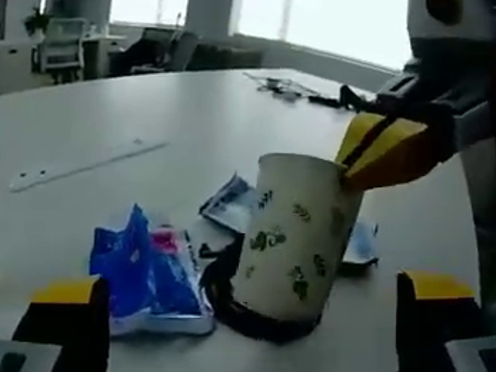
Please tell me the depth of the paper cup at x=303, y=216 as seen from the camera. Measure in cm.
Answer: 14 centimeters
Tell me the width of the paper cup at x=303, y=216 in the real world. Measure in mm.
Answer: 51 millimeters
